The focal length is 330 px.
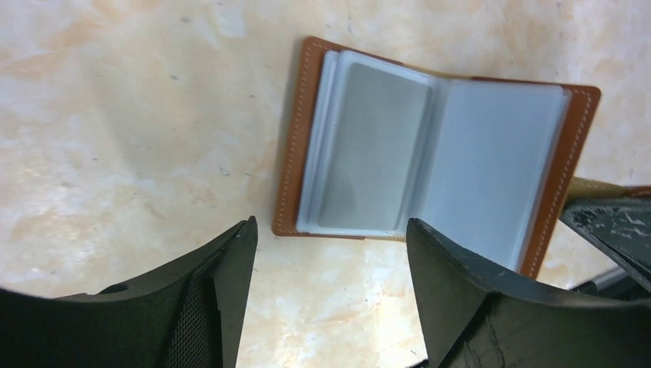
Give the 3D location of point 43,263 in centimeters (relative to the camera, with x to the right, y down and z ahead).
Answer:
(-13.5, 3.7, 15.4)

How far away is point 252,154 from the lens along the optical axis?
6.76 inches

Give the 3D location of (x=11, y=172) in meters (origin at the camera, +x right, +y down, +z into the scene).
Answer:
(-0.138, -0.005, 0.142)

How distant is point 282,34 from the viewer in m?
0.16

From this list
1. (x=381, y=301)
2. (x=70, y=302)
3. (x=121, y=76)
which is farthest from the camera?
(x=381, y=301)

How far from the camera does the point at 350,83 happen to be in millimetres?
170

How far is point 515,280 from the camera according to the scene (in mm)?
80

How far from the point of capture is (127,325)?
0.182 feet

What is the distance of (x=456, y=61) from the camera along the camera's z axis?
0.638ft

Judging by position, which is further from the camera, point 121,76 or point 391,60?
point 391,60

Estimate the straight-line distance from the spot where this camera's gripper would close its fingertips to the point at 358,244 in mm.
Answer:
60

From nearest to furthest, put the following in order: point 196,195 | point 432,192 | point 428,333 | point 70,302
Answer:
point 70,302 < point 428,333 < point 196,195 < point 432,192

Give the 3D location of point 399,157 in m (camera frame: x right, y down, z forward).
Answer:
(0.039, -0.015, 0.188)

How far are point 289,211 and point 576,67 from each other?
0.22 metres

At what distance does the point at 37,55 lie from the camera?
0.14 m

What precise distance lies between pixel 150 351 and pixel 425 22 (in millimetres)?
192

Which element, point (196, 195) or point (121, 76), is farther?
point (196, 195)

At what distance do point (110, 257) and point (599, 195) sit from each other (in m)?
0.24

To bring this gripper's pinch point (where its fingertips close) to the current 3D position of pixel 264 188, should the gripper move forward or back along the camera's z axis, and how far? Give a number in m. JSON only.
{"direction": "forward", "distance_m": 0.029}

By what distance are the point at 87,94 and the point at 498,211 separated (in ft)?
0.67

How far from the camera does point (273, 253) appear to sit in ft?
0.62

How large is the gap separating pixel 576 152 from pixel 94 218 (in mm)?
227

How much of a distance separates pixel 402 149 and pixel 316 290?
0.326ft

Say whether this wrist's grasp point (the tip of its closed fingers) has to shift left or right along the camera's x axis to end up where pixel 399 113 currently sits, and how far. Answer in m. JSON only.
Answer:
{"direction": "right", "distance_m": 0.038}

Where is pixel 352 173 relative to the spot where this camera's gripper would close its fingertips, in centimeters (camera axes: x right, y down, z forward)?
(1.2, -2.5, 3.3)

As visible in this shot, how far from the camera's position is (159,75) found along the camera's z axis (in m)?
0.15

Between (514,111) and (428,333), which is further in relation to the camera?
(514,111)
